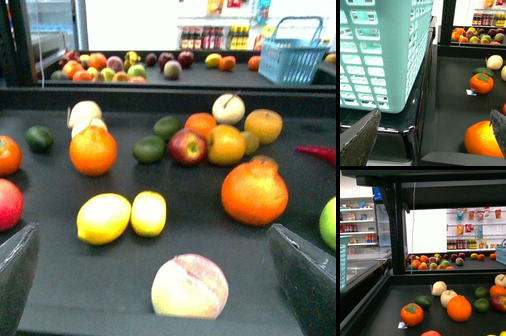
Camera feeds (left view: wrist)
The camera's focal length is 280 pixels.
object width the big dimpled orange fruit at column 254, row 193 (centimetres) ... 10.2
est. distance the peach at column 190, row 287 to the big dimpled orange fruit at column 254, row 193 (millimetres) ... 210
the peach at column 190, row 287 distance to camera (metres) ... 0.281
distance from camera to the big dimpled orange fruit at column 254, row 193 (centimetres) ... 42.4
